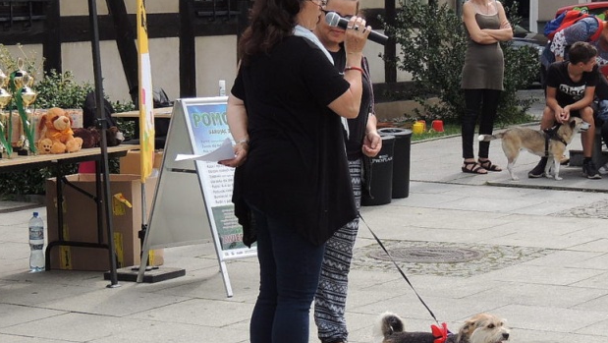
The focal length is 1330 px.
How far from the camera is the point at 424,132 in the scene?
58.2 feet

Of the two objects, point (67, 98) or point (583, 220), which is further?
point (67, 98)

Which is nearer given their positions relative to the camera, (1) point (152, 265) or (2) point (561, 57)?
(1) point (152, 265)

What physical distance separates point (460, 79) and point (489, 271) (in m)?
9.45

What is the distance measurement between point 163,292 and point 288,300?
3198mm

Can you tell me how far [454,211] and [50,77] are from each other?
4.72 meters

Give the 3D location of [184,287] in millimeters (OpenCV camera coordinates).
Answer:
(-777, 752, 8609)

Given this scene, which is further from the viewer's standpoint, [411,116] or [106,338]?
[411,116]

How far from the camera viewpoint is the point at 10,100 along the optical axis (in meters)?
8.71

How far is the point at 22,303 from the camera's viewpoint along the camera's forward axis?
8275 millimetres

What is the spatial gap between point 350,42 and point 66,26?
9.48 m

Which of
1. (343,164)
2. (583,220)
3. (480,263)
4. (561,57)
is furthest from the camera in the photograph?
(561,57)

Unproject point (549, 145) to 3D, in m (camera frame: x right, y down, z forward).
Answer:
(2.39, -0.25, 12.93)

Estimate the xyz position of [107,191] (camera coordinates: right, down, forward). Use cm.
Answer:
(-129, 13, 872)

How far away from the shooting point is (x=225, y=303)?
809 cm

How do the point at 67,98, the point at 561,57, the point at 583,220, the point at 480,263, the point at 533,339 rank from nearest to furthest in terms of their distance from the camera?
1. the point at 533,339
2. the point at 480,263
3. the point at 583,220
4. the point at 67,98
5. the point at 561,57

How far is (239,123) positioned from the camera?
556 cm

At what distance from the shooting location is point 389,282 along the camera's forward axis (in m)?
8.56

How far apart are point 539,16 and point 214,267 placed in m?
24.4

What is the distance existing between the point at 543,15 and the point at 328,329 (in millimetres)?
26649

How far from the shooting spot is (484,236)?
33.4ft

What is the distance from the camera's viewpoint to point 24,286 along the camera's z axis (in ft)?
28.9

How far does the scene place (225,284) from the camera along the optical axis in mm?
8265
